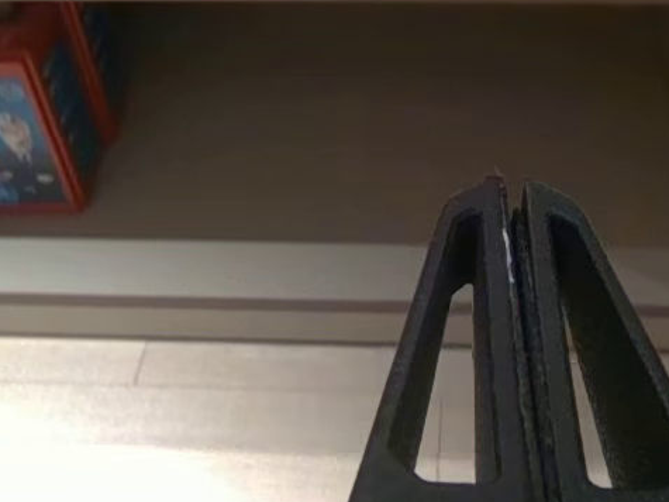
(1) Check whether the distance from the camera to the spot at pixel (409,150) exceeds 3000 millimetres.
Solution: No
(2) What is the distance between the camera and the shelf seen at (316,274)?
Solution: 915 millimetres
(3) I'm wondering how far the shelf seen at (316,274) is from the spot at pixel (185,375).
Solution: 167 millimetres
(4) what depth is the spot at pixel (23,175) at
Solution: 959 millimetres
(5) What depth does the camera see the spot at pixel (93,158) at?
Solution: 1017 millimetres
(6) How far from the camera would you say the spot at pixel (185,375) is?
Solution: 939 millimetres
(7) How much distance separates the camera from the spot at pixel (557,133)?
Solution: 1003 millimetres
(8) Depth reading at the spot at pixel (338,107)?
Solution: 1066 millimetres
